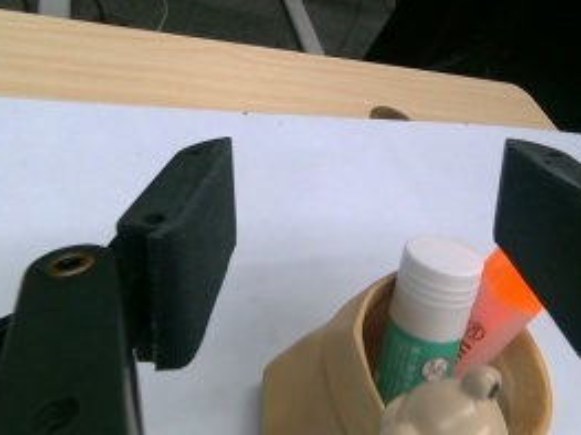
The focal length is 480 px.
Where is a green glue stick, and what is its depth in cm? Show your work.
Pixel: (438, 279)
Opposite edges: (389, 314), (462, 332)
Apparent size = √((462 − 389)² + (332 − 314)²) = 75 px
True size ≈ 2.3 cm
Distance from the camera = focal length × true size / apparent size = 480 × 2.3 / 75 = 14.7 cm
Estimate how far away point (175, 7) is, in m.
1.417
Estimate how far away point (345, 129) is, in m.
0.336
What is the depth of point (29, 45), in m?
0.289
